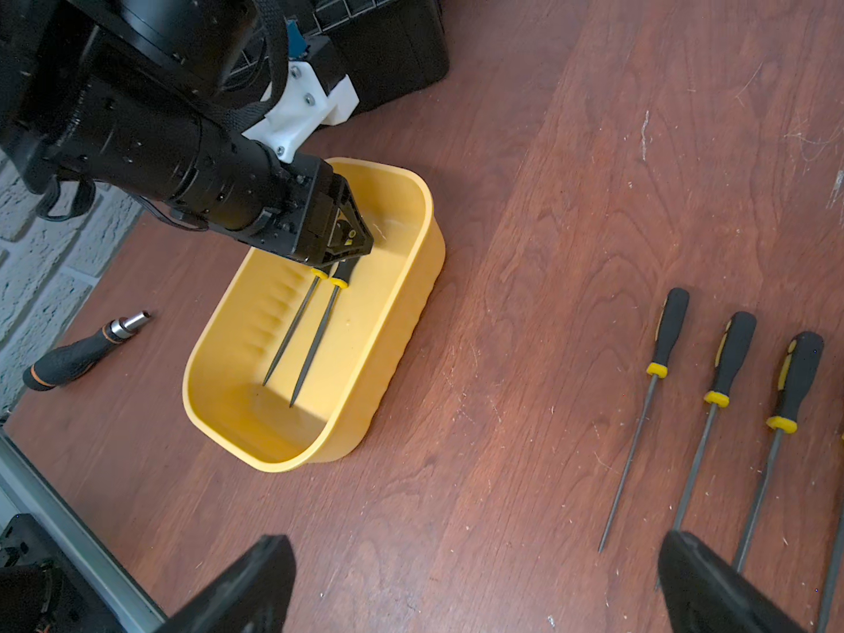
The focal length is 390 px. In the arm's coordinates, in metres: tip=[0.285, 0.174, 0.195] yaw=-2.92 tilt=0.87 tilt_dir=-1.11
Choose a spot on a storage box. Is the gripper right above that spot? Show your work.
Storage box: pixel (404, 334)
Spot straight below the gripper: (555, 523)
Gap right in the picture ≈ -0.115 m
Gap up in the picture ≈ 0.134 m
Picture right, in the arm's axes = (cos(yaw), sin(yaw)) = (cos(-2.92), sin(-2.92)) = (-0.976, -0.220)
Picture up, in the arm's axes = (-sin(yaw), cos(yaw)) = (0.220, -0.976)
Move = gap right · picture right + gap up · picture up = -0.115 · (-0.976, -0.220) + 0.134 · (0.220, -0.976) = (0.142, -0.105) m
Goal = tip + move = (0.285, 0.174) + (0.142, -0.105) = (0.427, 0.069) m
Distance to move = √(0.142² + (-0.105)²) = 0.177 m
Lined up (within 0.02 m)? 0.177 ≥ 0.02, so no
